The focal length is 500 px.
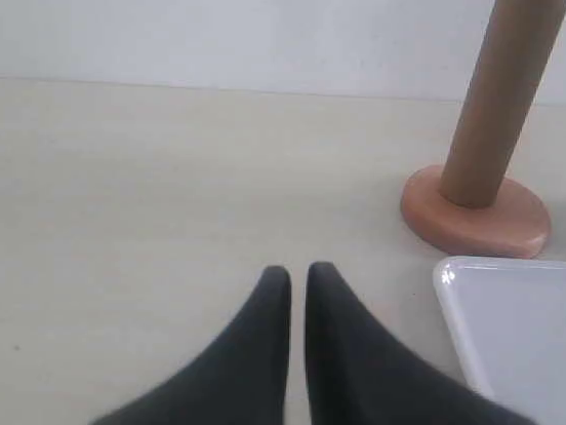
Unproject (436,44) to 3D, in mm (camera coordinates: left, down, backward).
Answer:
(-198, -216, -640)

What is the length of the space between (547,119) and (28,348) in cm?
63.3

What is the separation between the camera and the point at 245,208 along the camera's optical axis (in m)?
0.456

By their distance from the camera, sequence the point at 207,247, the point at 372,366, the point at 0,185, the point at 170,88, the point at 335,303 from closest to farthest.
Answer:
the point at 372,366, the point at 335,303, the point at 207,247, the point at 0,185, the point at 170,88

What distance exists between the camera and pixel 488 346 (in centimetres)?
34.0

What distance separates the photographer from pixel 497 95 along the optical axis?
388 millimetres

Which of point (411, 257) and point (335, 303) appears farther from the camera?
point (411, 257)

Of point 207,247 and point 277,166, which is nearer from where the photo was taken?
point 207,247

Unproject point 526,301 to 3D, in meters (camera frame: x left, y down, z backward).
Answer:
(-0.181, 0.066, -0.376)

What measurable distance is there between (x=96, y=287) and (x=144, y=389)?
0.314 feet

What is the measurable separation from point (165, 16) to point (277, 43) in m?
0.139

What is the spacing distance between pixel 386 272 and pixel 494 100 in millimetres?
160

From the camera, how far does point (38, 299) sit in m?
0.359

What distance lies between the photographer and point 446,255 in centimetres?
41.6

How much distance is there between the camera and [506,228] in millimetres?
419

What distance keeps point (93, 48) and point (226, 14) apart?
17.2 centimetres

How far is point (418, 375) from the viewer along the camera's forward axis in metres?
0.072

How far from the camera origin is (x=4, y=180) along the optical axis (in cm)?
47.5

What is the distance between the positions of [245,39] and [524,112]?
0.362 m

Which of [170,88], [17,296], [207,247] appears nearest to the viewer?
[17,296]

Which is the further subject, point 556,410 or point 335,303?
point 556,410

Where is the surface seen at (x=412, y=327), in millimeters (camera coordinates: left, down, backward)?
(-89, 79, -350)

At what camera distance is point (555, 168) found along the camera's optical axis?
544 millimetres
